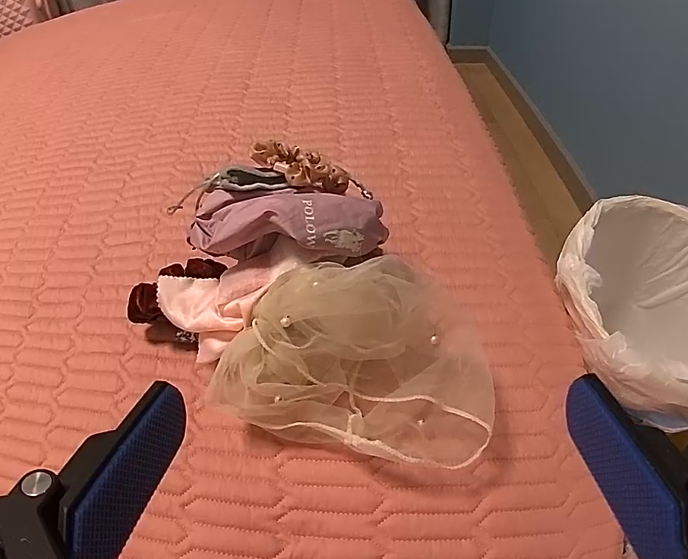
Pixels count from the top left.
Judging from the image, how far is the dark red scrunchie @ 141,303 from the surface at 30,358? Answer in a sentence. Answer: It comes to 14.6 cm.
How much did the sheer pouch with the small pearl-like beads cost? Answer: Can't tell from the photo.
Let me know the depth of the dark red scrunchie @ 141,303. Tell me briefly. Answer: 33.6 cm, roughly.
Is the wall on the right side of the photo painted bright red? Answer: No, it's blue.
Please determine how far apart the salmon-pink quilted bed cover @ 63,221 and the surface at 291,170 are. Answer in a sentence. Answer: It's about 33.1 cm.
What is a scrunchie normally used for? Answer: Tying back hair.
